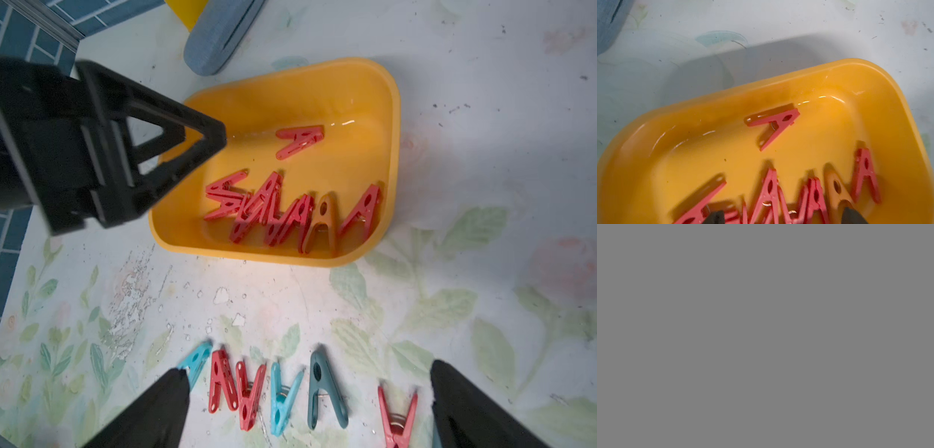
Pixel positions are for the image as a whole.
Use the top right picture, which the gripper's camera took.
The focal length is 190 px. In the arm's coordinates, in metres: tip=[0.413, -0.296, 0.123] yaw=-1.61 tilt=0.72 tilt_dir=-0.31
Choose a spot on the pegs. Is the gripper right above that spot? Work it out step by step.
Pegs: at (770, 187)
Going straight down, the gripper lands at: (759, 179)
Error right in the picture ≈ 0.010 m
Error up in the picture ≈ -0.008 m
Picture right, in the arm's axes = (cos(yaw), sin(yaw)) = (cos(-1.61), sin(-1.61)) = (-0.039, -0.999)
Picture up, in the arm's axes = (-sin(yaw), cos(yaw)) = (0.999, -0.039)
Move = error right × picture right + error up × picture up = 0.010 × (-0.039, -0.999) + (-0.008) × (0.999, -0.039) = (-0.008, -0.010) m
Goal = tip + move = (0.413, -0.296) + (-0.008, -0.010) = (0.405, -0.306) m
Length of the move = √((-0.008)² + (-0.010)²) = 0.013 m
Lined up (within 0.02 m)? 0.013 < 0.02, so yes
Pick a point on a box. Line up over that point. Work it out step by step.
Box: at (901, 104)
Going straight down, the gripper lands at: (759, 179)
Error right in the picture ≈ 0.114 m
Error up in the picture ≈ 0.064 m
Picture right, in the arm's axes = (cos(yaw), sin(yaw)) = (cos(-1.61), sin(-1.61)) = (-0.039, -0.999)
Picture up, in the arm's axes = (-sin(yaw), cos(yaw)) = (0.999, -0.039)
Move = error right × picture right + error up × picture up = 0.114 × (-0.039, -0.999) + 0.064 × (0.999, -0.039) = (0.059, -0.116) m
Goal = tip + move = (0.413, -0.296) + (0.059, -0.116) = (0.472, -0.412) m
Length of the move = √(0.059² + (-0.116)²) = 0.130 m
Lined up before moving (within 0.02 m)? 0.130 ≥ 0.02, so no
